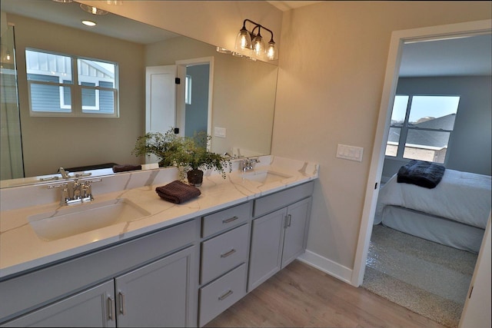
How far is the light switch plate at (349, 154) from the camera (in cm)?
202.7
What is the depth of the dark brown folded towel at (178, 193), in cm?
139.0
